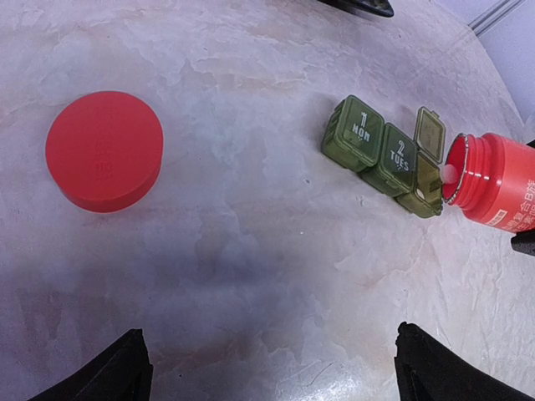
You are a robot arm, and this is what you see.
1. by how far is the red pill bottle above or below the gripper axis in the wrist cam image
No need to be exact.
Up by 41 millimetres
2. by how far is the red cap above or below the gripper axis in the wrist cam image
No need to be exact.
Up by 62 millimetres
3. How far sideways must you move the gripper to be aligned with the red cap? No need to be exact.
Left by 66 millimetres
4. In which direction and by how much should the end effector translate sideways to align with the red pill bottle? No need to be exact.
Right by 110 millimetres
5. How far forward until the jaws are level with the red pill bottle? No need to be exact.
47 millimetres
